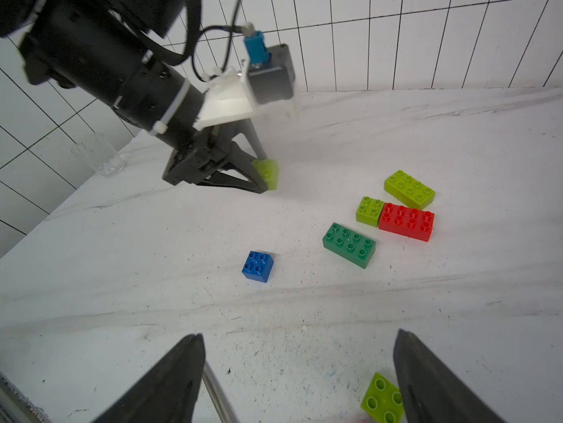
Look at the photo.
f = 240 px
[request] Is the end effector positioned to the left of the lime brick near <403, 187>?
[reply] yes
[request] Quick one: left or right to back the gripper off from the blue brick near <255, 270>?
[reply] right
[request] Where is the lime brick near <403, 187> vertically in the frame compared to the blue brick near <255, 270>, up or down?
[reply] up
